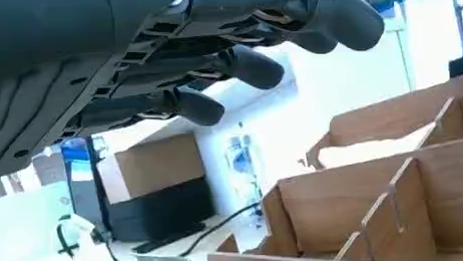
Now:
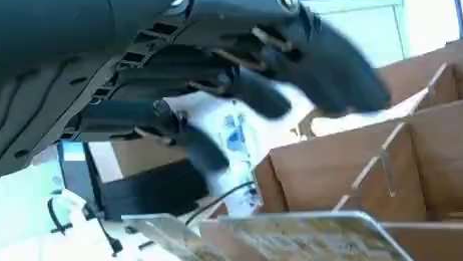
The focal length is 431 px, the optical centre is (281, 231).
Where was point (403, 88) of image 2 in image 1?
[410, 121]
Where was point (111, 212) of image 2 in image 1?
[119, 233]
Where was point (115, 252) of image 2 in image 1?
out of view
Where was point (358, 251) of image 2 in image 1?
out of view
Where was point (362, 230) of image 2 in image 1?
out of view
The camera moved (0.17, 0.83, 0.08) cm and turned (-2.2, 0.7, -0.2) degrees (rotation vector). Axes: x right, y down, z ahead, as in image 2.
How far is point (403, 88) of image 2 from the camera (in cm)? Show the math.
Match in image 1: (410, 121)
Lens distortion: small
Corrected for the turn = (410, 121) rotated by (2.2, -0.7, 0.2) degrees = (406, 104)
Disparity in y = 104 - 88 = 16 px
Pixels from centre = 104 - 231 = -127 px
Depth = (focal length * move down - pixels from centre * move ahead) / disparity = (431 * 0.83 - (-127) * 0.08) / 16 = (357.73 - (-10.16)) / 16 = 367.89 / 16 = 23.0 cm
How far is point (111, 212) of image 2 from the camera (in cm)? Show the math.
Match in image 1: (119, 233)
Lens distortion: small
Corrected for the turn = (119, 233) rotated by (2.2, -0.7, 0.2) degrees = (113, 216)
Disparity in y = 216 - 212 = 4 px, too small to triangulate
Depth ≈ 100.2 cm
